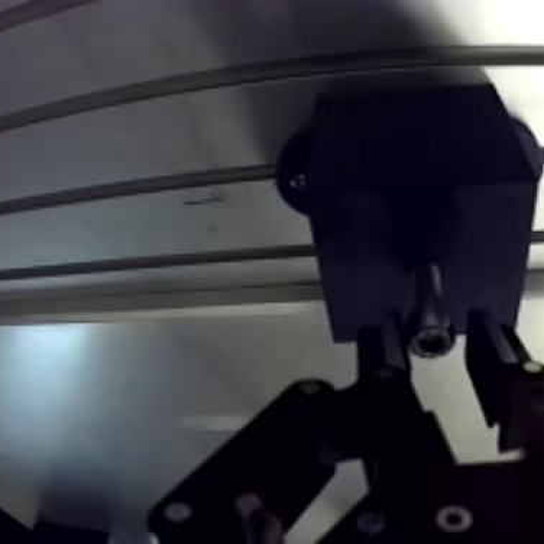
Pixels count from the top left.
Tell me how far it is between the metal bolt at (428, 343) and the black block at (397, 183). about 5.2 centimetres
